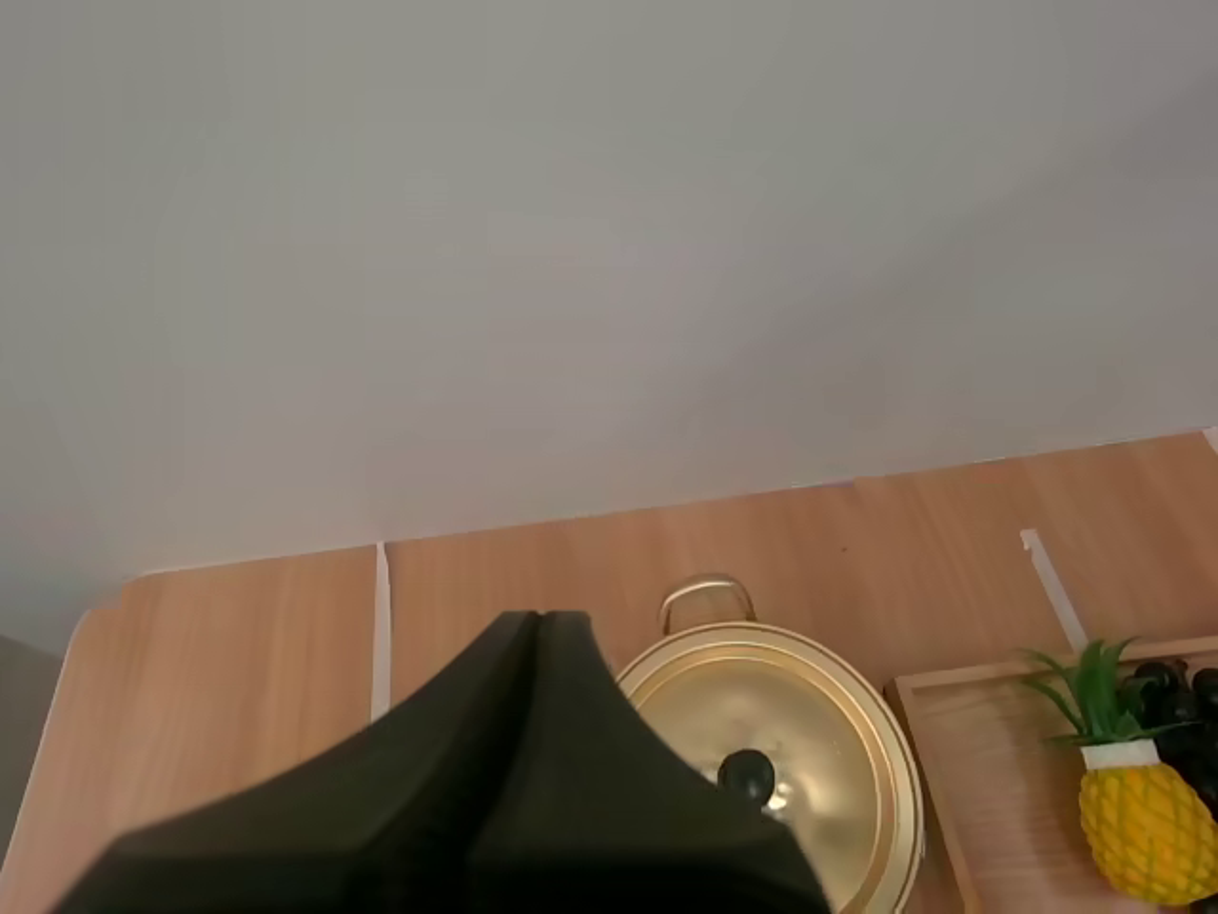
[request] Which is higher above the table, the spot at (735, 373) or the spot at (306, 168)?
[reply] It's the spot at (306, 168).
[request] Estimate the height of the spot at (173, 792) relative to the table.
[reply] It's 0.0 cm up.
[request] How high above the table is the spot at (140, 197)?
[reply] Its height is 31.3 cm.
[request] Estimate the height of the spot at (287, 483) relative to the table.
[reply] It's 9.8 cm up.
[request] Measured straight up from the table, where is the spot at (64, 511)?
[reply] It's 9.9 cm up.
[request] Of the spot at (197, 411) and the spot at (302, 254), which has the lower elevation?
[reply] The spot at (197, 411) is lower.
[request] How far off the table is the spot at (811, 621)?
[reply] Its height is 0.0 cm.
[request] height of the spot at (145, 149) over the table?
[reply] It's 33.2 cm up.
